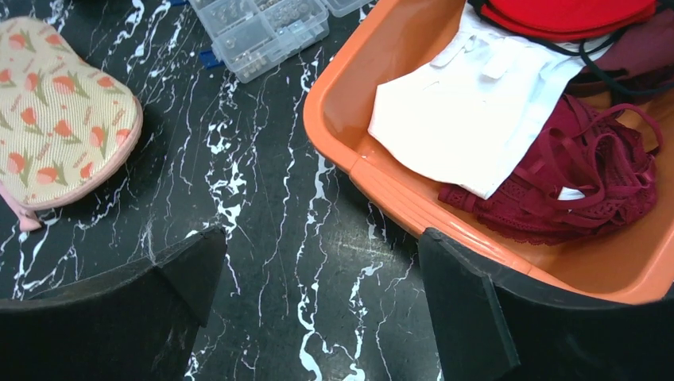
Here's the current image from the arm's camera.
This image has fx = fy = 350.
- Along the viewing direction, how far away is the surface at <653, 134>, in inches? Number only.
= 11.2
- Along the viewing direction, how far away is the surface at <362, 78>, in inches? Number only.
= 12.3
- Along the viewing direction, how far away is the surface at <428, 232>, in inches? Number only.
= 5.3
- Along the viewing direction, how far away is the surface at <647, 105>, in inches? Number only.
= 12.2
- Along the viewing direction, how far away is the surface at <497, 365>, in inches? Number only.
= 3.1
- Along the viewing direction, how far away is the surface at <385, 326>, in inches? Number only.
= 12.9
